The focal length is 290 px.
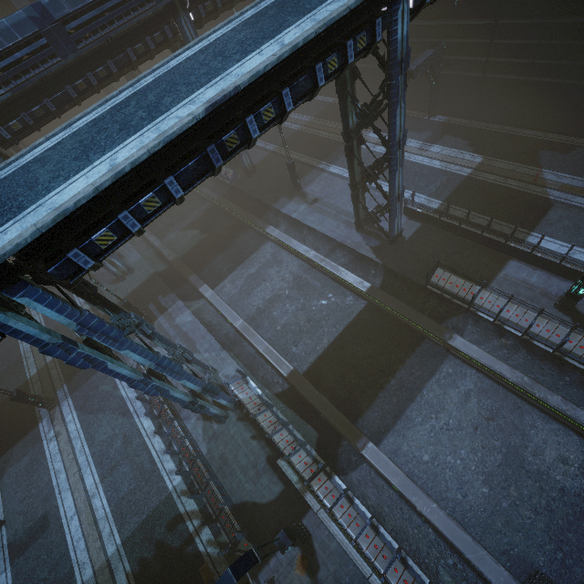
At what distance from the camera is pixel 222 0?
18.5 metres

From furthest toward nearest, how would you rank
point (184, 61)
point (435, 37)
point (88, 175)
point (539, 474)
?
point (435, 37) > point (539, 474) > point (184, 61) > point (88, 175)

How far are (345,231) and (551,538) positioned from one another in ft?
55.2

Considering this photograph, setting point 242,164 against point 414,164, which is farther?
point 242,164

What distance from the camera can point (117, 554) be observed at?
12961mm

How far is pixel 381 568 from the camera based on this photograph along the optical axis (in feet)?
32.5

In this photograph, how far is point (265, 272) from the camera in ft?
69.3

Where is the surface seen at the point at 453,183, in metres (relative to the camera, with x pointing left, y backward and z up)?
(-10.70, -19.28, 7.14)

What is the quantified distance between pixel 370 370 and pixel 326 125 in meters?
23.4

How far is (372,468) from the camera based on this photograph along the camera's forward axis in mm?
12969

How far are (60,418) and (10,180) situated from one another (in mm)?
16445

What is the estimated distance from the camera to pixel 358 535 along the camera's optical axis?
34.5 ft

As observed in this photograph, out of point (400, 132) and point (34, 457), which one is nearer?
point (400, 132)

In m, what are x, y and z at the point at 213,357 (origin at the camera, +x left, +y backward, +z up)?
(4.58, -17.12, -3.83)

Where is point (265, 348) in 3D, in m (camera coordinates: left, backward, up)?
(1.51, -16.91, -3.25)

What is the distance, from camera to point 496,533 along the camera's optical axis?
35.7ft

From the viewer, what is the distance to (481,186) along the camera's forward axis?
60.8 feet

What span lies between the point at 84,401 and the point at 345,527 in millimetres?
16496

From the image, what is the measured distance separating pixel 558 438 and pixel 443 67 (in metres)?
24.0

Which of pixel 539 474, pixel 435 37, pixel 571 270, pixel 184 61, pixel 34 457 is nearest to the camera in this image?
pixel 184 61

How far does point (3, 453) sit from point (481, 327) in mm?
27997

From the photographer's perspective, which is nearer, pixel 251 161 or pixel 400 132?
pixel 400 132

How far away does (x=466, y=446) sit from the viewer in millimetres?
12508
